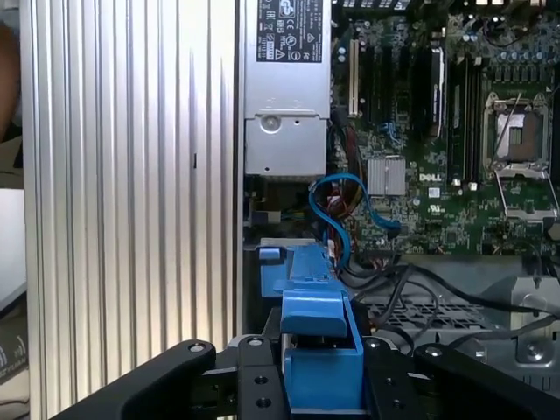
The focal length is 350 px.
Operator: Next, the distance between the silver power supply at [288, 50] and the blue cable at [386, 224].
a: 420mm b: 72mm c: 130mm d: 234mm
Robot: d
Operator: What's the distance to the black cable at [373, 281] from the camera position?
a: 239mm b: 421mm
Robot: b
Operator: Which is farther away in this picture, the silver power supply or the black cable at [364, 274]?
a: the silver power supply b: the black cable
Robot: b
